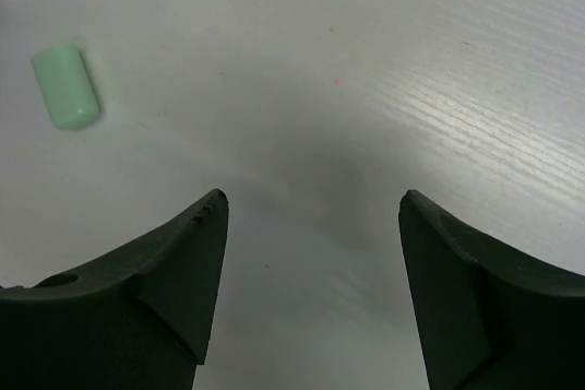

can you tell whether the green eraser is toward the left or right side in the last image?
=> left
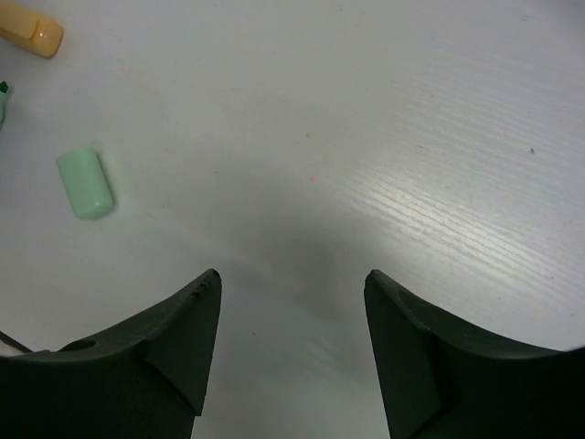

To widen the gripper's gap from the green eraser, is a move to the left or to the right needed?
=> right
